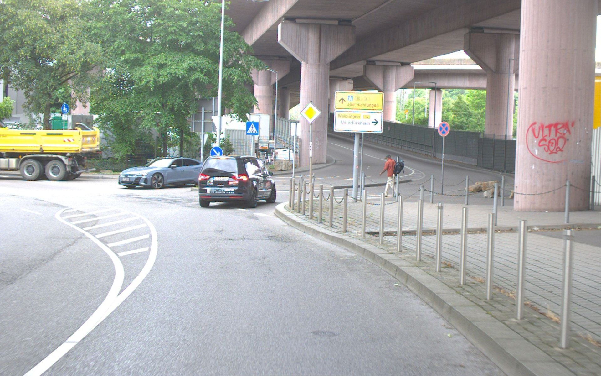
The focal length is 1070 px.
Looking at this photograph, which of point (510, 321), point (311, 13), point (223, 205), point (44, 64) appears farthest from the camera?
point (311, 13)

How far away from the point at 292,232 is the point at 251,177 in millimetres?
10049

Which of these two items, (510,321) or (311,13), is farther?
(311,13)

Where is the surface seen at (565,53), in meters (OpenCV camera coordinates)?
(6.93, -3.37, 27.85)

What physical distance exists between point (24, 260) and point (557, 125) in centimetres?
1601

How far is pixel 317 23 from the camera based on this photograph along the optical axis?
7525 centimetres

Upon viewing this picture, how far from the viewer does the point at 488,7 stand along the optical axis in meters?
74.9

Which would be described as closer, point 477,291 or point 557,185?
point 477,291

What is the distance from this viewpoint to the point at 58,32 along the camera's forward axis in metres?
60.1

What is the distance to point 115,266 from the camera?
52.6 ft

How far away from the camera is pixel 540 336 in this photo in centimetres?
908

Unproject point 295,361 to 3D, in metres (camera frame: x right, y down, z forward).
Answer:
(-0.03, 1.43, 8.70)

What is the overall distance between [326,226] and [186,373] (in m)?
16.0

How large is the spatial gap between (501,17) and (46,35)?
30453 mm

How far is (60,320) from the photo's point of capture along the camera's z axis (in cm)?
1059

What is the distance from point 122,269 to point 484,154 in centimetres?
6464

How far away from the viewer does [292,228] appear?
2581 cm

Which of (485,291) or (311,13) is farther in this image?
(311,13)

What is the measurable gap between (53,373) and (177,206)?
86.5 ft

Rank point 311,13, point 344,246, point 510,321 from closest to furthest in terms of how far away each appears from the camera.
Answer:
point 510,321, point 344,246, point 311,13

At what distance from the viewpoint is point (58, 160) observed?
2164 inches

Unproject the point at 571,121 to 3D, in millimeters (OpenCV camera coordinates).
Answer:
(7093, -1615, 27837)

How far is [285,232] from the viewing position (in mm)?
24628
